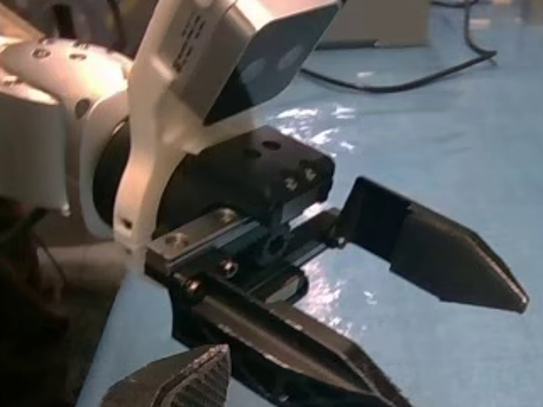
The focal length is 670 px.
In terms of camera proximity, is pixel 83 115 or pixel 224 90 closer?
pixel 224 90

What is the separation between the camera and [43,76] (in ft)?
0.786

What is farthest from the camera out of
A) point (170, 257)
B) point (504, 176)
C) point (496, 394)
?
point (504, 176)

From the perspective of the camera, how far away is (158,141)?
200mm

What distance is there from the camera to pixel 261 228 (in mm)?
207

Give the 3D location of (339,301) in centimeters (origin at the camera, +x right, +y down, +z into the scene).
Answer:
(4.4, 6.4, 42.8)

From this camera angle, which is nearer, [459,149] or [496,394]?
[496,394]

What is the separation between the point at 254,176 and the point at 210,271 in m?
0.036

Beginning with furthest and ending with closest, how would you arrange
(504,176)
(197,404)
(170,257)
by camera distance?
1. (504,176)
2. (170,257)
3. (197,404)

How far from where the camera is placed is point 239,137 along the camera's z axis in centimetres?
22.4

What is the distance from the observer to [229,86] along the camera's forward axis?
18.8 centimetres

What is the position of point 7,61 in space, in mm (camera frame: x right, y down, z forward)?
(-88, -47, 244)

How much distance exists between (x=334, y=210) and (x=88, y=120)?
8.8 cm

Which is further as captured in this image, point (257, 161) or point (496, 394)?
point (496, 394)

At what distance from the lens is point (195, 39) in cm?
18.1

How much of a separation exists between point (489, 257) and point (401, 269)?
0.033 metres

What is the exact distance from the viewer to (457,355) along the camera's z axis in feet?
1.226

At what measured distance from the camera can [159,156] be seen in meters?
0.201

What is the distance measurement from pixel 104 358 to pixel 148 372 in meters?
0.317

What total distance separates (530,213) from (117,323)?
319mm

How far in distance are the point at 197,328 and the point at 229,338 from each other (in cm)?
1.3

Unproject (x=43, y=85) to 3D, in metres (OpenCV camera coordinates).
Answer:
(-0.075, -0.039, 0.238)

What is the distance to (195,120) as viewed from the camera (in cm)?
19.9
